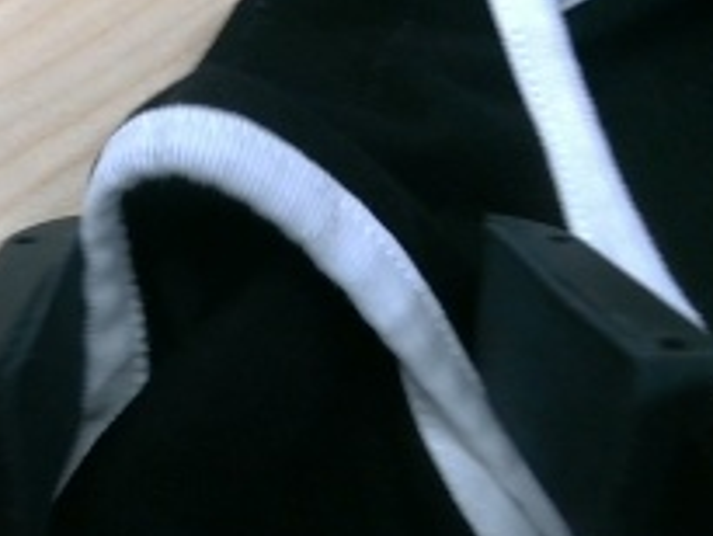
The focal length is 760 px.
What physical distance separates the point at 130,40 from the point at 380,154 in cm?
6.3

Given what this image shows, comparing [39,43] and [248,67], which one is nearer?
[248,67]

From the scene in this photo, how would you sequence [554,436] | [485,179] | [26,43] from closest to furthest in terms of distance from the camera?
[554,436] < [485,179] < [26,43]

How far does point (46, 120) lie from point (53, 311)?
0.062 m

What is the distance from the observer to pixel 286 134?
0.087 m

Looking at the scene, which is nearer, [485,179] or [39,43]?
[485,179]

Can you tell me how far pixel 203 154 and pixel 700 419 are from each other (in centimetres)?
5.5

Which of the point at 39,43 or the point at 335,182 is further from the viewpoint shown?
the point at 39,43

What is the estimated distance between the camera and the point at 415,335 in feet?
0.296

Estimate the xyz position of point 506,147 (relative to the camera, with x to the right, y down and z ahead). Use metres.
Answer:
(0.019, -0.016, 0.104)

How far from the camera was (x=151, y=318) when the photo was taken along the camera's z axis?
0.305ft

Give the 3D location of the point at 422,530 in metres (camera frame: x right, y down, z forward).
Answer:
(0.007, 0.029, 0.089)

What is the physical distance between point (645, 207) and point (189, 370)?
0.225 feet

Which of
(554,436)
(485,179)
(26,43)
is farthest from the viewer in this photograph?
(26,43)

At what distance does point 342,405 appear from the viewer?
0.093m

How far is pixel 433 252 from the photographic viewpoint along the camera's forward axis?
9.4 centimetres

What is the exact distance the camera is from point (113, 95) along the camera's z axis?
12.8 cm

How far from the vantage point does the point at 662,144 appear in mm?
124

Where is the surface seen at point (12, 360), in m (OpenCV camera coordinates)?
(-0.031, 0.008, 0.064)

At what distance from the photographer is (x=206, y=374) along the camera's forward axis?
0.089 m

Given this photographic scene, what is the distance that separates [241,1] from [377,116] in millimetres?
36

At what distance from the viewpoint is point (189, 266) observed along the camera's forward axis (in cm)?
9.4

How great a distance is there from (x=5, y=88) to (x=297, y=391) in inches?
3.16
